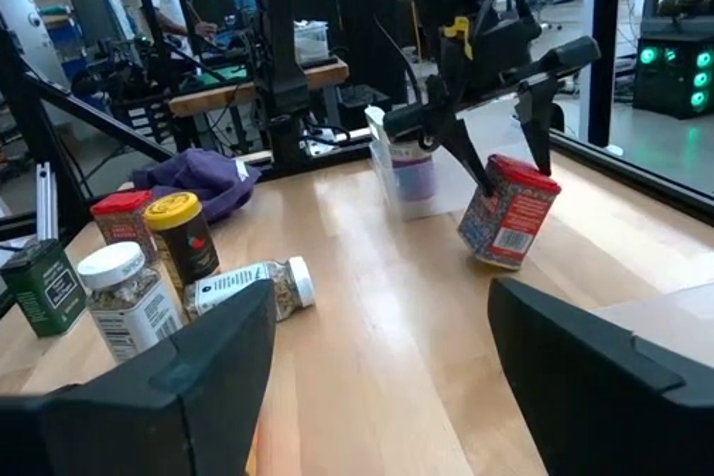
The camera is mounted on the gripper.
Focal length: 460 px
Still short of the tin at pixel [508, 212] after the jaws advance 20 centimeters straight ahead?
yes
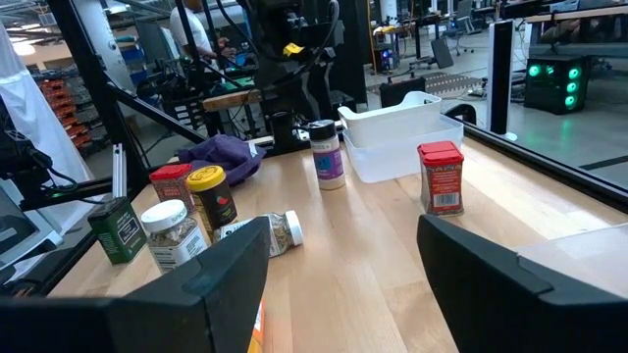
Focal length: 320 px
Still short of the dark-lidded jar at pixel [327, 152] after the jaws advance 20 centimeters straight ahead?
yes
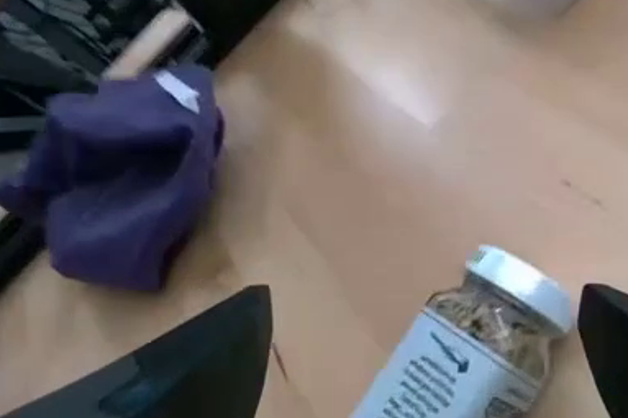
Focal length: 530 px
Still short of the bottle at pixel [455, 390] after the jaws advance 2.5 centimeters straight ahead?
yes
